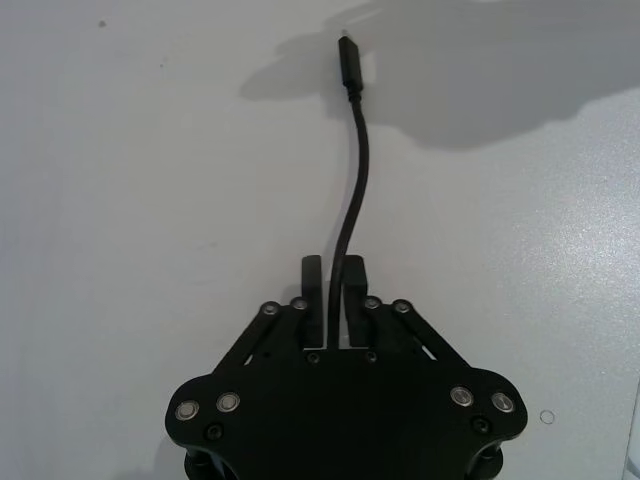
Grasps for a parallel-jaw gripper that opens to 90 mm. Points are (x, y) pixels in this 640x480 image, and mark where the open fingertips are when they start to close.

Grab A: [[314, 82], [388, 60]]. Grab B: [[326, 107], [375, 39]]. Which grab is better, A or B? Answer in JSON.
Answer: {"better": "A", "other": "slips"}

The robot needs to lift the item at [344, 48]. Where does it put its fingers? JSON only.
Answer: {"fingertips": [[321, 76], [380, 65]]}

